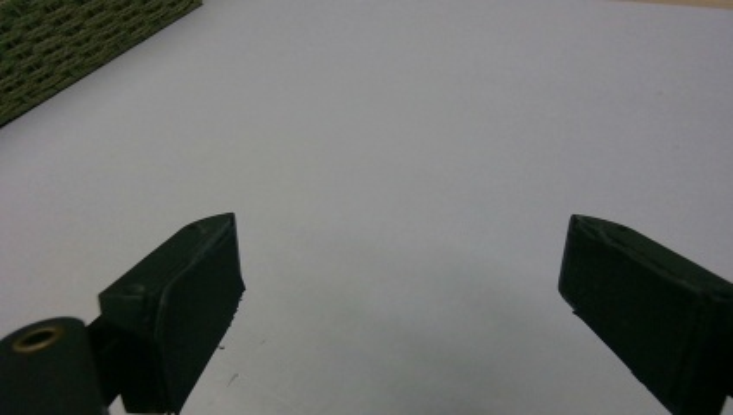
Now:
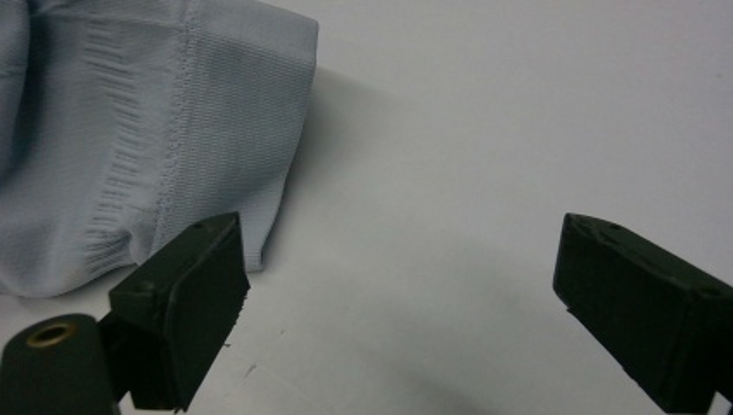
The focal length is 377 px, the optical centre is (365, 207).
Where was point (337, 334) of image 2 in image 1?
[315, 342]
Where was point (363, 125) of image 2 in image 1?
[340, 143]
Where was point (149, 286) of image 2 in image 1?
on the gripper
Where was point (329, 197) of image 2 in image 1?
[307, 213]
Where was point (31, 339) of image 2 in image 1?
on the gripper
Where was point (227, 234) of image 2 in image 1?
on the gripper
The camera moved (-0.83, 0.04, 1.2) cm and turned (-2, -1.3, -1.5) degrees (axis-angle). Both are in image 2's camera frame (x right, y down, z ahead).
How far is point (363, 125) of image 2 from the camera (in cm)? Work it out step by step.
Same point in image 1: (340, 143)
Lens distortion: small
Corrected for the turn = (340, 143) rotated by (2, 1.3, 1.5) degrees = (350, 129)
Shift in x = 350 − 363 = -13 px
Pixels from centre = 350 − 365 = -15 px
Depth = (focal length × move right − pixels from centre × move ahead) ÷ shift = (377 × (-0.83) − (-15) × 1.2) ÷ (-13) = (-312.91 − (-18)) ÷ (-13) = -294.91 ÷ (-13) = 22.7 cm
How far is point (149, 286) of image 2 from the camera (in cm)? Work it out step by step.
Same point in image 1: it moves with the camera, so can't triangulate
Depth by eye ≈ 6.2 cm
